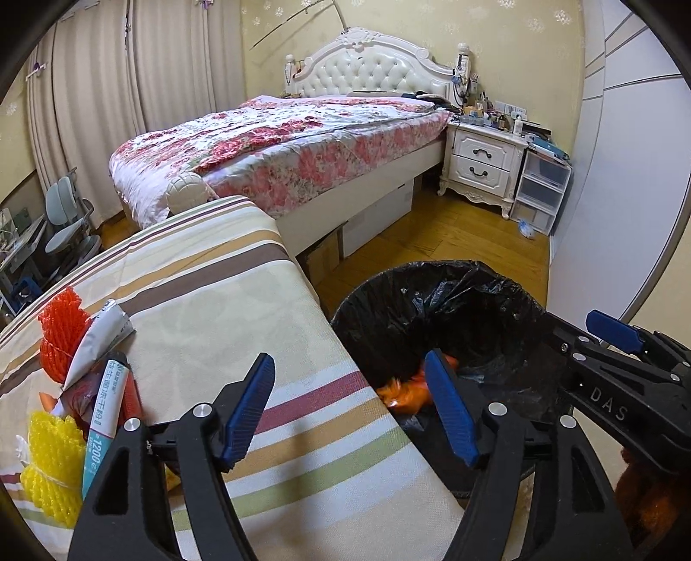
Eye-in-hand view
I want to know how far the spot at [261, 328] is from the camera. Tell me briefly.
About 17 centimetres from the camera.

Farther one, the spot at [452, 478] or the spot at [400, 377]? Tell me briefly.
The spot at [400, 377] is the more distant one.

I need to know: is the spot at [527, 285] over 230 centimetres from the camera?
nope

